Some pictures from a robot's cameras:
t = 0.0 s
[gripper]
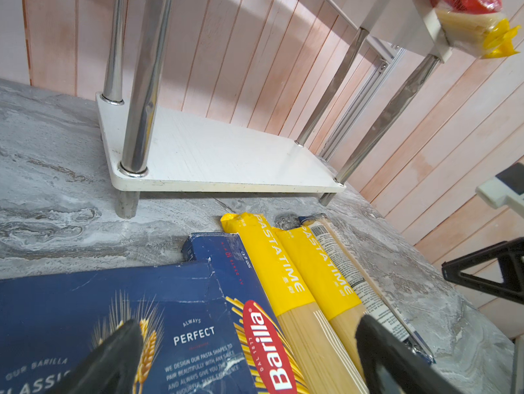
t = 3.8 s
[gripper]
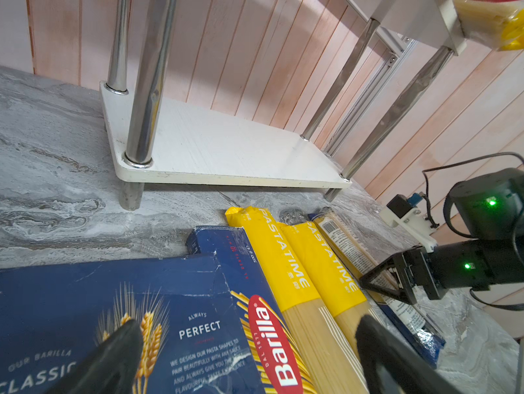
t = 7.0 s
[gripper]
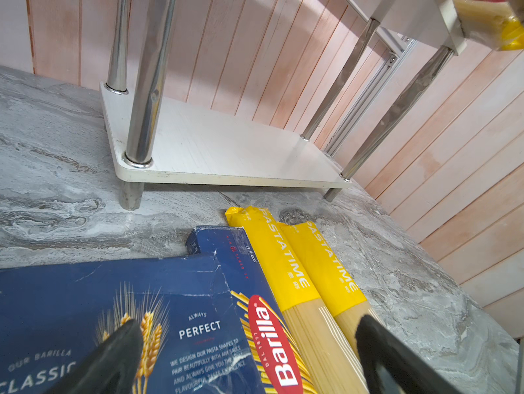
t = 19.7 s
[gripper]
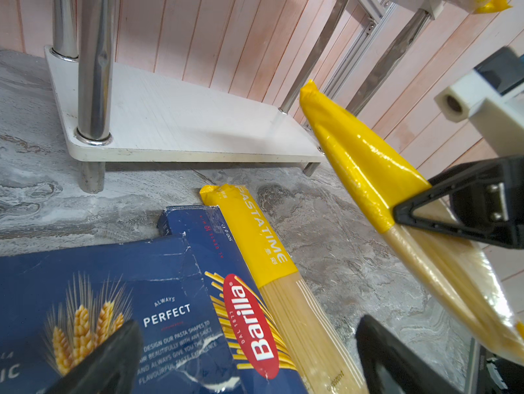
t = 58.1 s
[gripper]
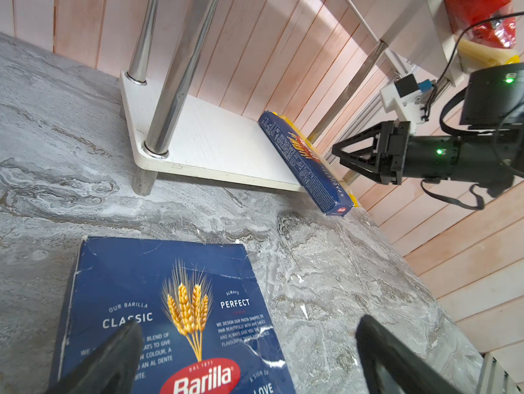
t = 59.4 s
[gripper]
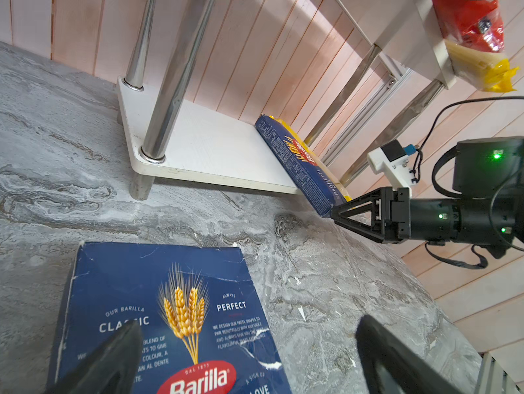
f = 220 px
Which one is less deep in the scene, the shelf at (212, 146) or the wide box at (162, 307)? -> the wide box
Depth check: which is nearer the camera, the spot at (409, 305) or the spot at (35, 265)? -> the spot at (35, 265)
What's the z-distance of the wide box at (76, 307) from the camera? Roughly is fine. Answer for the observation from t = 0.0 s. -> 123mm
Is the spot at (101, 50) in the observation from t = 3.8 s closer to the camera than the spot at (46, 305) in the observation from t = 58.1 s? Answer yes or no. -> no
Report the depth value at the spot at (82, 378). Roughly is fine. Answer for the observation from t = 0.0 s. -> 59mm
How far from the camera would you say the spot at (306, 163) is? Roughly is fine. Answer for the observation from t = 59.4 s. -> 437mm
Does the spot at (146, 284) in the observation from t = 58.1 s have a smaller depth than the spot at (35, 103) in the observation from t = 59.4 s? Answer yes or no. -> yes
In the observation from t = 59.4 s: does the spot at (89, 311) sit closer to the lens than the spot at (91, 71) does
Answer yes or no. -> yes
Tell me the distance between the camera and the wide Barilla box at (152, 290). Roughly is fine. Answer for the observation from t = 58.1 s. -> 148mm
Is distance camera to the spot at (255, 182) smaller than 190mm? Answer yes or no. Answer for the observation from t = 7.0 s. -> no
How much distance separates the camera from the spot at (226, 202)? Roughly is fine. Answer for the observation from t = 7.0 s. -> 363mm
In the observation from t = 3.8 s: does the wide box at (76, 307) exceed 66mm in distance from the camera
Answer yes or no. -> yes
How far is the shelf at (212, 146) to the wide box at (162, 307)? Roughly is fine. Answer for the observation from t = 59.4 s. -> 251mm
